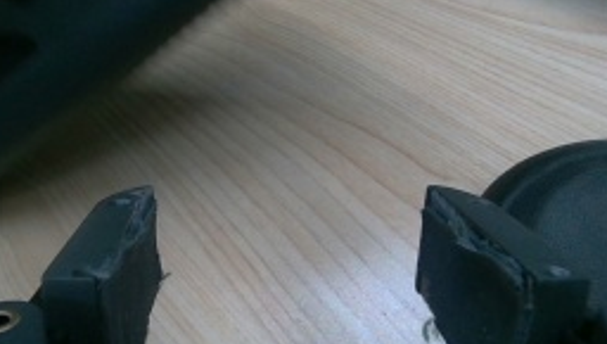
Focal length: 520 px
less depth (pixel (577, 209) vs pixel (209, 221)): pixel (577, 209)
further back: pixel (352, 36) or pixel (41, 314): pixel (352, 36)
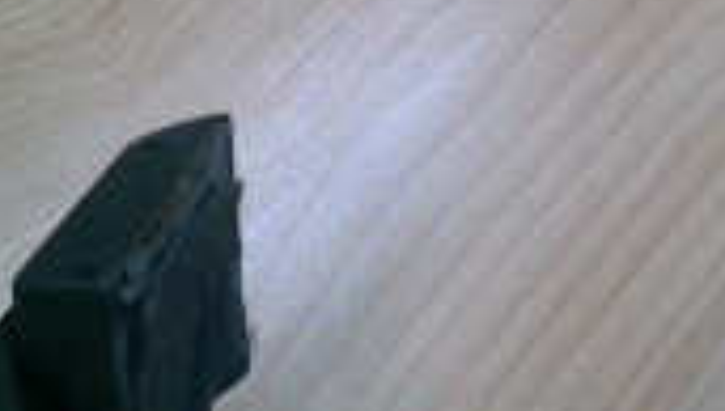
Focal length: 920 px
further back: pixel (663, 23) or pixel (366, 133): pixel (663, 23)
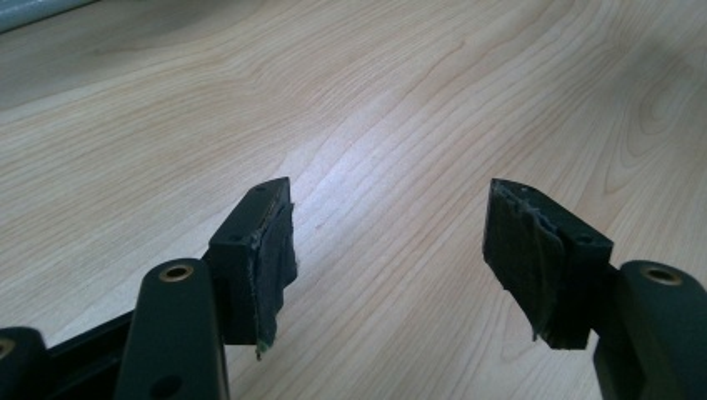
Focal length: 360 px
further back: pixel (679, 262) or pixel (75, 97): pixel (679, 262)
